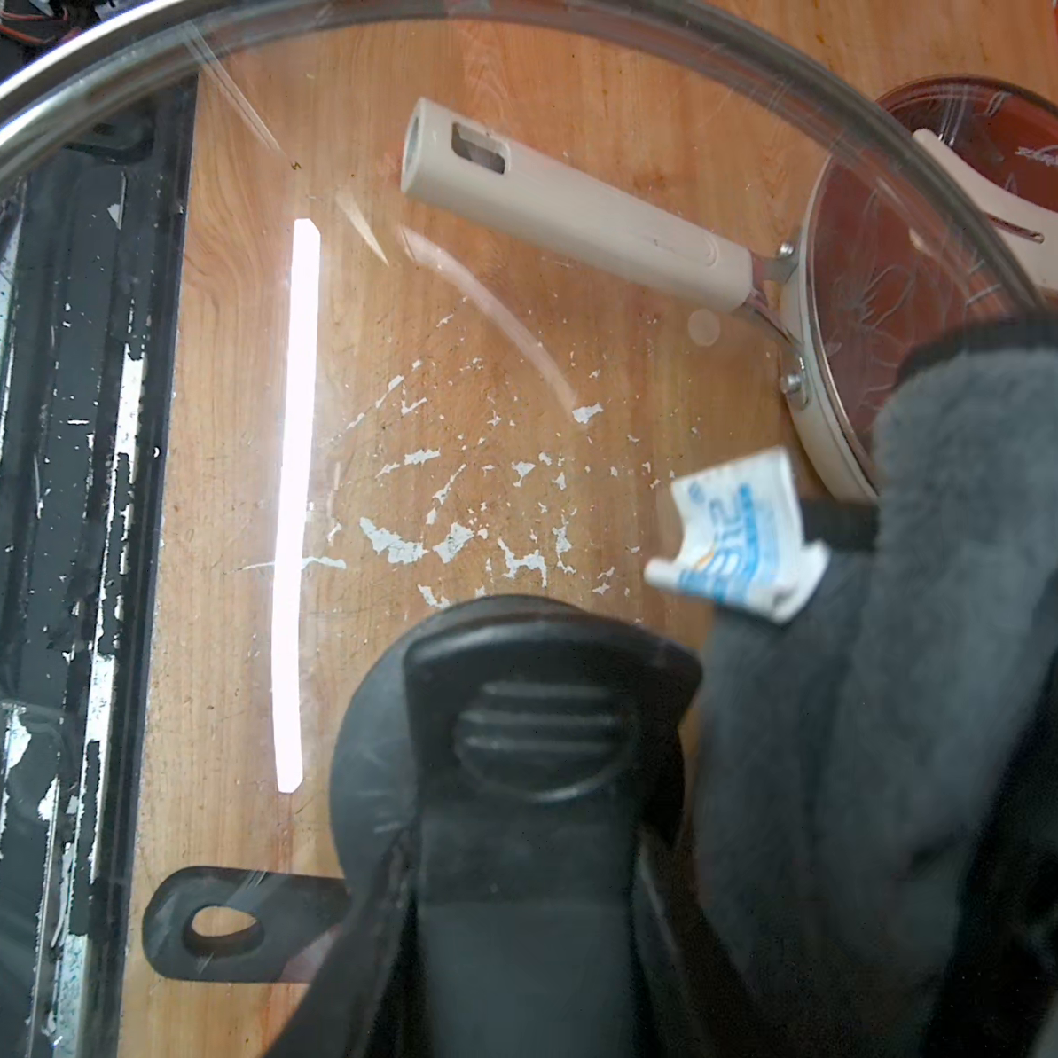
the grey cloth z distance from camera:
66 millimeters
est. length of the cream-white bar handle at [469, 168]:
173 millimeters
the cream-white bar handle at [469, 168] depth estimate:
229 millimeters
